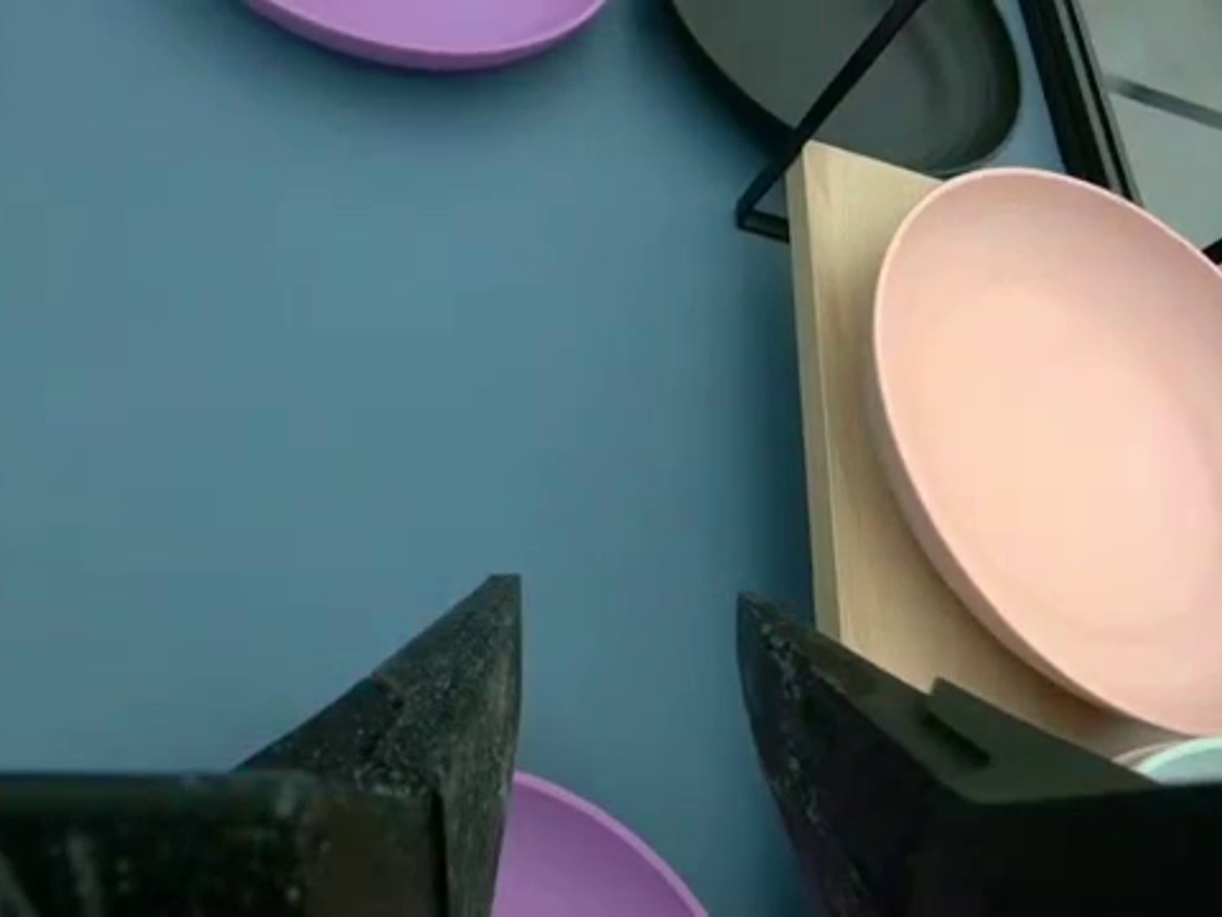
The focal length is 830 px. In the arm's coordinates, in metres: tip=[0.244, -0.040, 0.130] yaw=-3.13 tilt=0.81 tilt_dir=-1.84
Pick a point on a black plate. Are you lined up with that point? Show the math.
Black plate: at (927, 113)
Going straight down, the gripper lands at: (433, 717)
Gap right in the image ~ 0.212 m
Gap up in the image ~ 0.274 m
Image right, in the arm's axes = (cos(yaw), sin(yaw)) = (cos(-3.13), sin(-3.13)) = (-1.000, -0.012)
Image up, in the arm's axes = (-sin(yaw), cos(yaw)) = (0.012, -1.000)
Move = gap right * image right + gap up * image up = 0.212 * (-1.000, -0.012) + 0.274 * (0.012, -1.000) = (-0.209, -0.277) m
New position = tip + move = (0.244, -0.040) + (-0.209, -0.277) = (0.035, -0.317) m
Length of the move = sqrt((-0.209)**2 + (-0.277)**2) = 0.347 m
Lined up (within 0.02 m)? 0.347 >= 0.02, so no
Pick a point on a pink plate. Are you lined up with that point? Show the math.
Pink plate: at (1113, 457)
Going straight down, the gripper lands at: (433, 717)
Gap right in the image ~ 0.228 m
Gap up in the image ~ 0.090 m
Image right, in the arm's axes = (cos(yaw), sin(yaw)) = (cos(-3.13), sin(-3.13)) = (-1.000, -0.012)
Image up, in the arm's axes = (-sin(yaw), cos(yaw)) = (0.012, -1.000)
Move = gap right * image right + gap up * image up = 0.228 * (-1.000, -0.012) + 0.090 * (0.012, -1.000) = (-0.227, -0.093) m
New position = tip + move = (0.244, -0.040) + (-0.227, -0.093) = (0.017, -0.133) m
Length of the move = sqrt((-0.227)**2 + (-0.093)**2) = 0.245 m
Lined up (within 0.02 m)? 0.245 >= 0.02, so no
